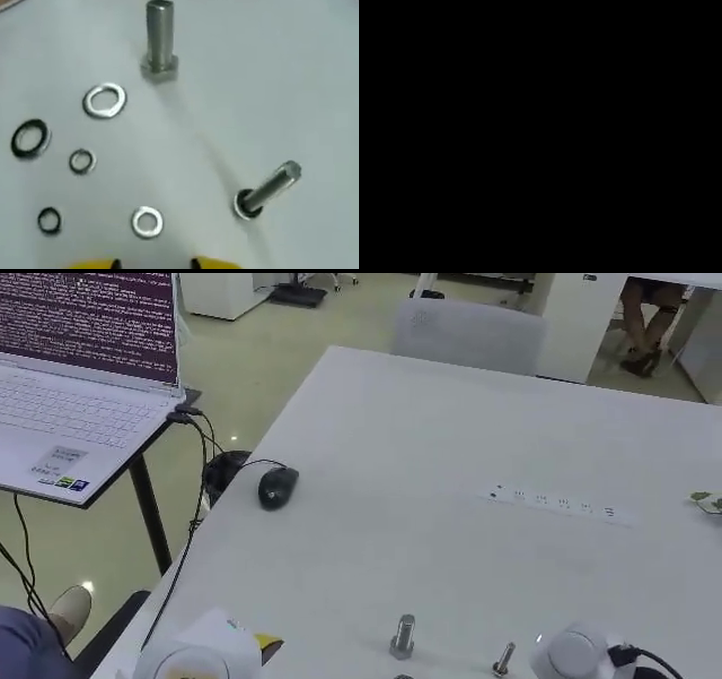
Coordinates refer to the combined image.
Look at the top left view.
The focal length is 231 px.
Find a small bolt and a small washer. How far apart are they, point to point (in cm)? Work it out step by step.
Small bolt: pixel (266, 190), depth ≈ 10.3 cm
Small washer: pixel (146, 220), depth ≈ 13.5 cm
Gap in the image plane ≈ 6.3 cm
Depth gap = 13.5 − 10.3 = 3.2 cm
Total distance = √(gap in the image plane² + depth gap²) = √(6.3² + 3.2²) = 7.1 cm
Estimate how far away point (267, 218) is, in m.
0.131
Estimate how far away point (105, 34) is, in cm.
22.2
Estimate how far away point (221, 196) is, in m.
0.139
